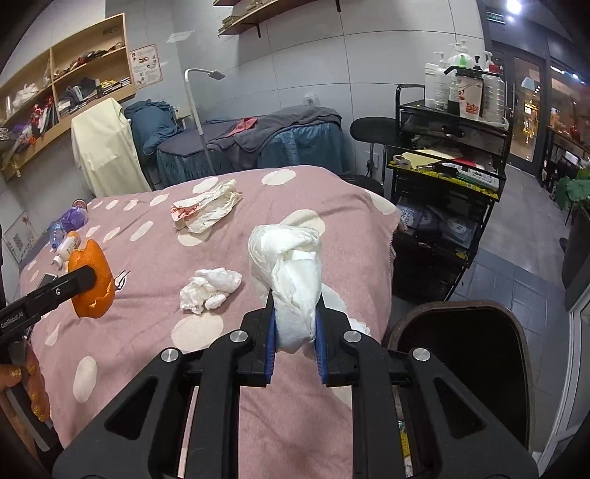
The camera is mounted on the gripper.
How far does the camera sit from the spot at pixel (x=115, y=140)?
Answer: 106.3 cm.
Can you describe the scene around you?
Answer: I'm over a bed or table covered in a pink cloth with pale spots, with crumpled white items and a few other things lying on it. Behind it are another bed with blue covers, a lamp, wall shelves and a black cart holding bottles. Glass doors and a tiled floor are visible on the right.
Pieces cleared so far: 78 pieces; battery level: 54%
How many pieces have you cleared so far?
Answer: 78 pieces.
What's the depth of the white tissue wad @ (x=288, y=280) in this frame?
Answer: 10.2 cm.
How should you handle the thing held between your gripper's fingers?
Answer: Keep a light but steady grip, since it is soft, crumpled white material that could tear or slip.
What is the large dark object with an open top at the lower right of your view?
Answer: It looks like a black trash bin.
